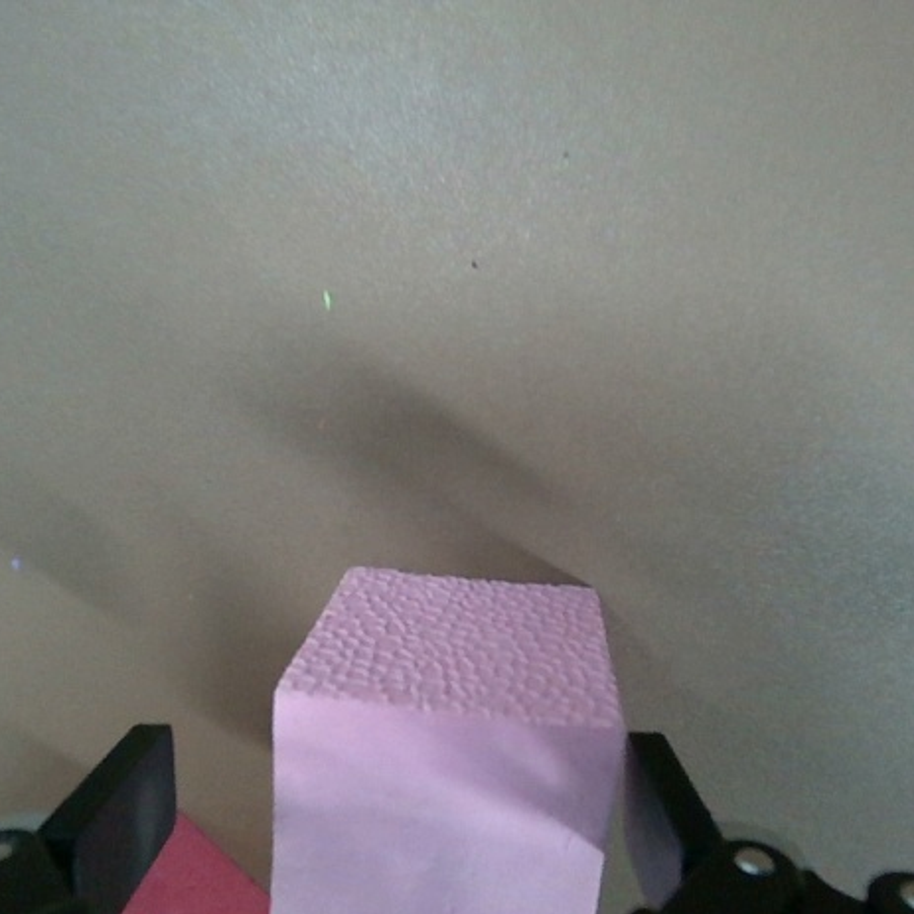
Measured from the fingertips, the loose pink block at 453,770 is 0.04 meters away.
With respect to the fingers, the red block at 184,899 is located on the left.
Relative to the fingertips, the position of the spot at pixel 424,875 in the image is lower.
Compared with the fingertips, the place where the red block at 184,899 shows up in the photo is lower.
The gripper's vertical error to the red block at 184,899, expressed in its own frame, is 0.05 meters down.
